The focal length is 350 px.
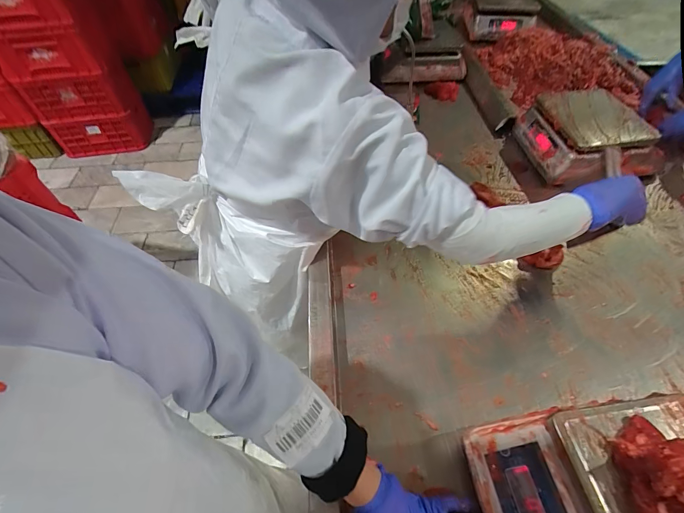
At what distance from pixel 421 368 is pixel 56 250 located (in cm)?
50.6

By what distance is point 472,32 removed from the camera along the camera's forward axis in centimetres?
124.4

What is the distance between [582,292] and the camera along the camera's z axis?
65.6cm

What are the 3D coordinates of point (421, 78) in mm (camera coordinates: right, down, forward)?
(245, -554, 1073)

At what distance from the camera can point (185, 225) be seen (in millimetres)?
694

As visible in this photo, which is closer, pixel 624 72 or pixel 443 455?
pixel 443 455

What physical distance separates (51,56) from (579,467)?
113.31 inches

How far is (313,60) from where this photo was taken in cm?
40.7

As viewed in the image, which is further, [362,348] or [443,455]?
[362,348]

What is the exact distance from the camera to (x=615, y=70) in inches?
41.63

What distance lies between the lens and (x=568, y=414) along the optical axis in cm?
38.9

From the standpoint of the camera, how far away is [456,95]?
1.062 metres

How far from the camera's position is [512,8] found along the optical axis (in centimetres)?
121.9

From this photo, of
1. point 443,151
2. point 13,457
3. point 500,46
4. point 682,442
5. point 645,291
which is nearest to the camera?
point 13,457

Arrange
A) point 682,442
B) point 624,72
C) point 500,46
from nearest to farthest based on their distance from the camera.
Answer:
point 682,442, point 624,72, point 500,46

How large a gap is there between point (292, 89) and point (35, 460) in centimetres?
39.1

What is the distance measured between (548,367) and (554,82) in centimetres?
93.1

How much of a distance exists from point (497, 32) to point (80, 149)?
254.9cm

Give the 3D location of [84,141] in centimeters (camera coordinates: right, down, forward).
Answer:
(-171.3, -76.6, 229.5)

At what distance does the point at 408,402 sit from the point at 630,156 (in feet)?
2.389

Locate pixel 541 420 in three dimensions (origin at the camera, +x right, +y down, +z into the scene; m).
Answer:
(0.228, 0.187, 0.405)

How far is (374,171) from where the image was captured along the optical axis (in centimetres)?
44.7

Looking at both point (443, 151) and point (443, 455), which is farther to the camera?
point (443, 151)
